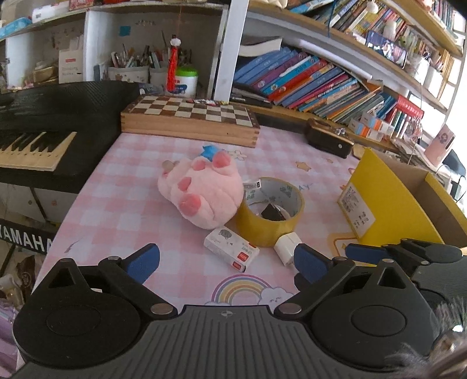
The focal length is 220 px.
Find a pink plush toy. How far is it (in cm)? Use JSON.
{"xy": [206, 191], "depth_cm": 22.3}
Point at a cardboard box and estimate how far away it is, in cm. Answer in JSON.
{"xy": [360, 129], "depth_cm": 61.3}
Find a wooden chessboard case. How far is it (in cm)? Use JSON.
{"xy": [167, 116], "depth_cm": 39.6}
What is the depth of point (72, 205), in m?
0.245
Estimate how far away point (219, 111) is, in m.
0.456
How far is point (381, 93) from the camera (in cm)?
60.3
